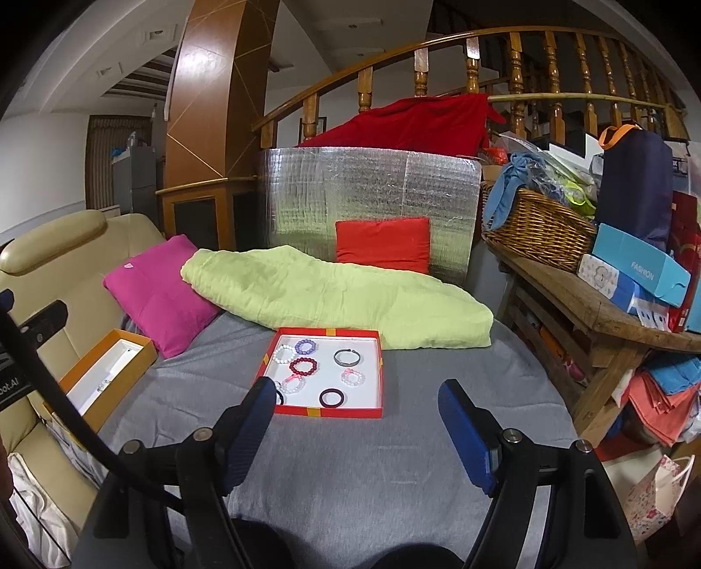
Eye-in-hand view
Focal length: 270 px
Prompt: Relative to the camera, is the red cushion located at (384,245) closer or farther than the red tray located at (373,407)?
Response: farther

Prompt: To get to the red tray located at (373,407), what vertical direction in the photo does the red cushion located at (384,245) need to move in?
Response: down

Prompt: With respect to the camera, is the red cushion located at (384,245) moved farther or closer when it's brought to the wicker basket located at (539,232)?
Response: closer

Prompt: Answer right or left: where is the red tray located at (373,407) relative to the pink cushion located at (162,293) in the photo?
Response: right

Prompt: As the image shows it, is the wicker basket located at (539,232) left or right of the red cushion located at (384,245)?
Response: right

Prompt: compared to the red cushion located at (384,245), is the pink cushion located at (162,293) farther from or closer to the camera?
Response: closer

